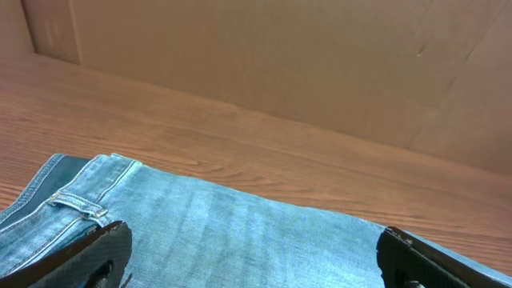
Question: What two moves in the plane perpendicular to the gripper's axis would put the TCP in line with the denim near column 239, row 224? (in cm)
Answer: Move the gripper 1.8 cm left and 12.4 cm down.

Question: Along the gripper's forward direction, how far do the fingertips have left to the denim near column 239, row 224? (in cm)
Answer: Looks like 13.9 cm.

